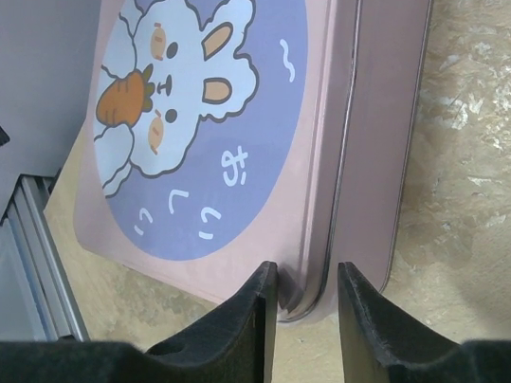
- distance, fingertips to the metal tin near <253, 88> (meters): 0.073
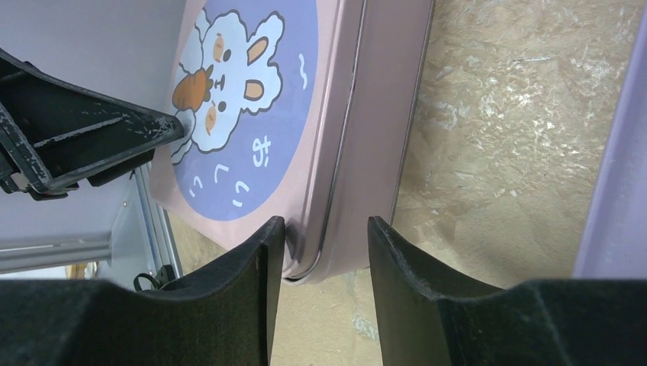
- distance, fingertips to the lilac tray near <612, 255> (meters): 0.109
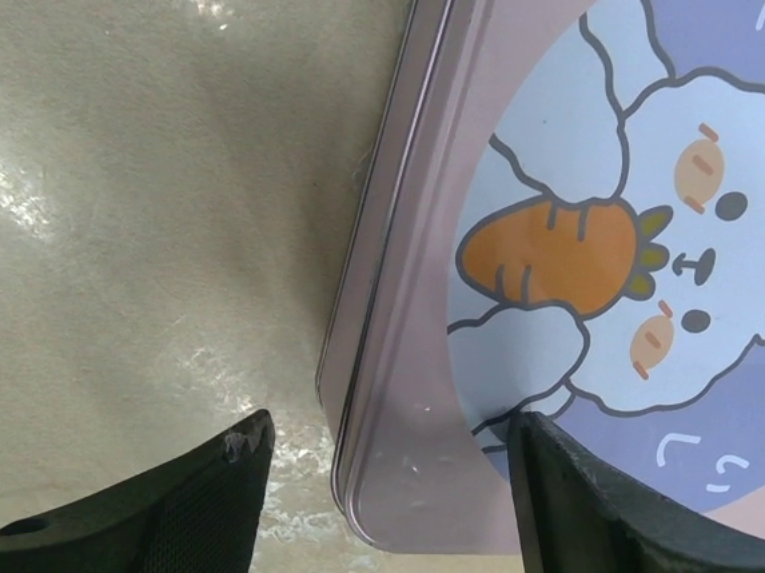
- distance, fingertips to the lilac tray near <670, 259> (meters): 0.081
